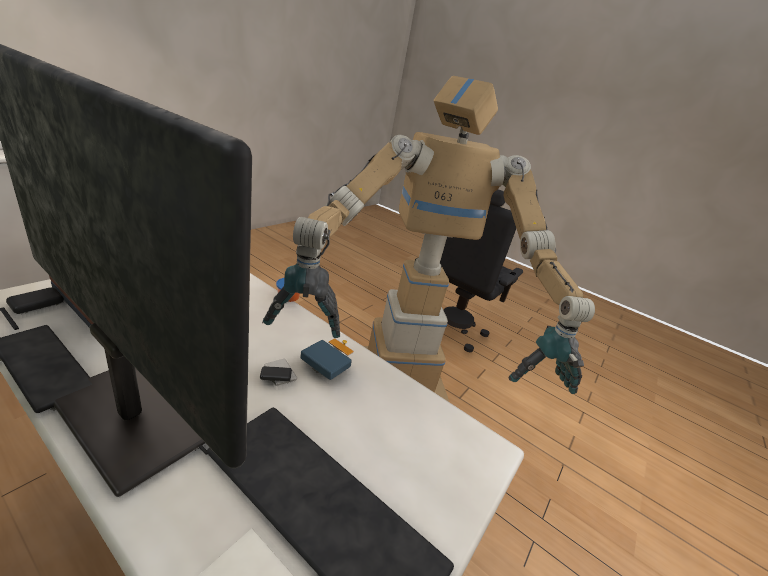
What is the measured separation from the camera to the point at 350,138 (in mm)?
4481

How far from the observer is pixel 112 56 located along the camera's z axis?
2450 millimetres

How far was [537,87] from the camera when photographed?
388.9 cm

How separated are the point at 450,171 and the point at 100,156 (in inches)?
44.84

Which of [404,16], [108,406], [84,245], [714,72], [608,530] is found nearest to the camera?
[84,245]

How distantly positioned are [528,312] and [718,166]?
199.3 cm

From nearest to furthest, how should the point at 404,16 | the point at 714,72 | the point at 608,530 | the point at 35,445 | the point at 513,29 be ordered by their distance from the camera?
1. the point at 35,445
2. the point at 608,530
3. the point at 714,72
4. the point at 513,29
5. the point at 404,16

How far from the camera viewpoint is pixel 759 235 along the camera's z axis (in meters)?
3.223

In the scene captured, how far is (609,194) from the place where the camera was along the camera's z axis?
378.2 centimetres

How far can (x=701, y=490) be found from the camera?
2046mm

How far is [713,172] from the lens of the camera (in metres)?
3.282

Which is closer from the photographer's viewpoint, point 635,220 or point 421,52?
point 635,220

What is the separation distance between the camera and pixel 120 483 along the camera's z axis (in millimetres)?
802

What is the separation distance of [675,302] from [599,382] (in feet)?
5.618

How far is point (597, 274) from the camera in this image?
405.5cm

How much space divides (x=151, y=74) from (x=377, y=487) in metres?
3.067

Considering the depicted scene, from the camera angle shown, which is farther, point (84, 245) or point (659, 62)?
point (659, 62)

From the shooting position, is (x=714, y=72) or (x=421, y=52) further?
(x=421, y=52)

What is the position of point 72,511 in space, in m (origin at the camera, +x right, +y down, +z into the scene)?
(-1.149, 0.825, 1.414)

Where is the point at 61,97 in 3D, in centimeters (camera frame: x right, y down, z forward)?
(-49.6, -29.3, 59.0)

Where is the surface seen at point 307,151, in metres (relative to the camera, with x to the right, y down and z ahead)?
(-0.809, -1.444, 4.053)

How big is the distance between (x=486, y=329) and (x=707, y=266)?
2.230 m

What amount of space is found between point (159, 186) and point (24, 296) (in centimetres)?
116.3
